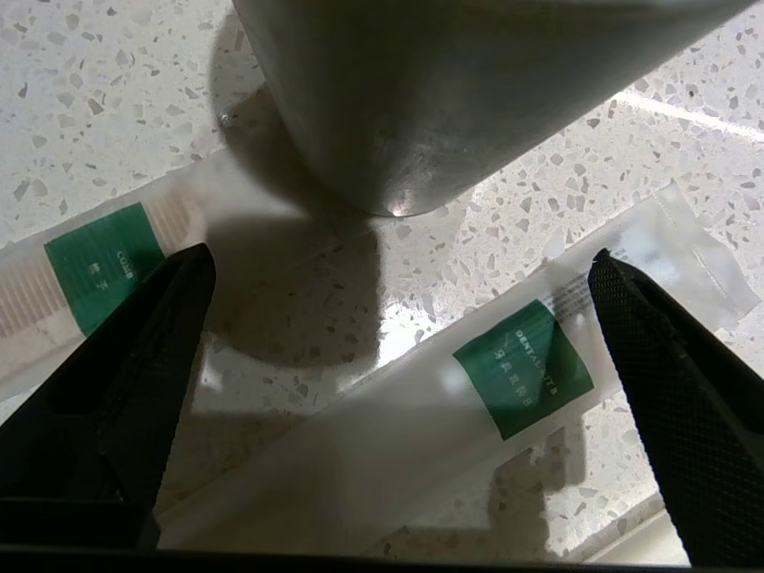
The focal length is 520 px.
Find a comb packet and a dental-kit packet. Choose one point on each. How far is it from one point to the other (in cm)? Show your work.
Comb packet: at (103, 267), depth ≈ 14.0 cm
Dental-kit packet: at (524, 366), depth ≈ 13.2 cm
Offset in the image plane ≈ 11.5 cm
Depth offset = 14.0 - 13.2 = 0.8 cm
Straight-line distance = √(offset in the image plane² + depth offset²) = √(11.5² + 0.8²) = 11.5 cm
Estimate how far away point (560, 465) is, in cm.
14.3
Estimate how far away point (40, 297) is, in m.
0.139
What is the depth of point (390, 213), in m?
0.139
